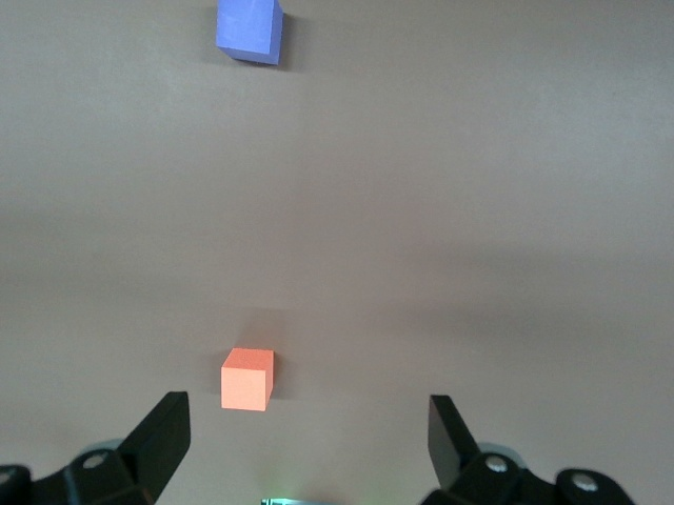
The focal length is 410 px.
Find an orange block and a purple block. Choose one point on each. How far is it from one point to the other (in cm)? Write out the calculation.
Orange block: pixel (248, 379), depth: about 54.8 cm
Purple block: pixel (250, 28), depth: about 43.7 cm
Difference in the image plane: about 41.4 cm
Depth difference = 54.8 - 43.7 = 11.1 cm
Total distance = sqrt(difference in the image plane^2 + depth difference^2) = sqrt(41.4^2 + 11.1^2) = 42.9 cm
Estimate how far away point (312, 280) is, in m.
0.571
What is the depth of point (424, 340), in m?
0.592
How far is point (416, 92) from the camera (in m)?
0.506
